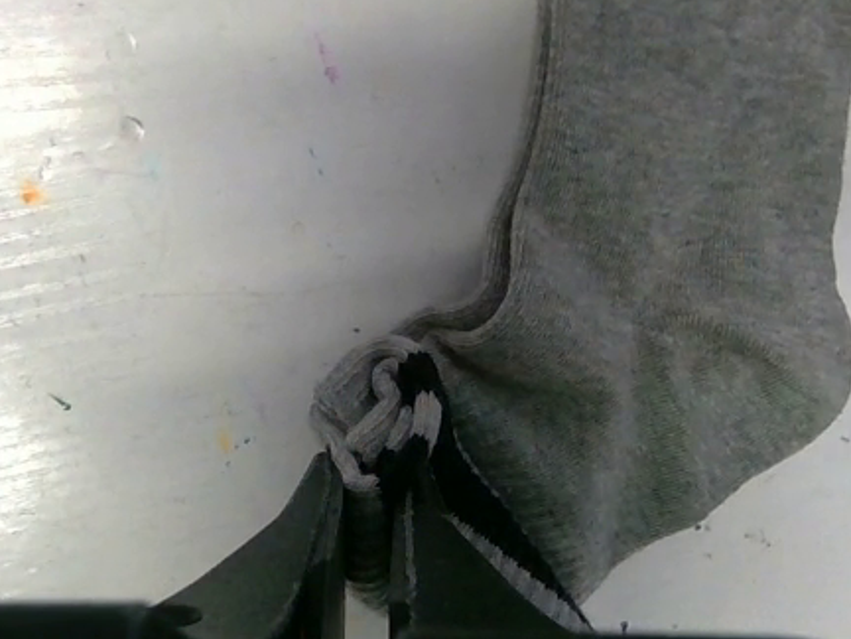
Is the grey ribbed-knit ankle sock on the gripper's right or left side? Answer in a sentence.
In the photo, the grey ribbed-knit ankle sock is found to the right of the gripper.

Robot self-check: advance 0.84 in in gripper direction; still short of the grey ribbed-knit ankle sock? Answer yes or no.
yes

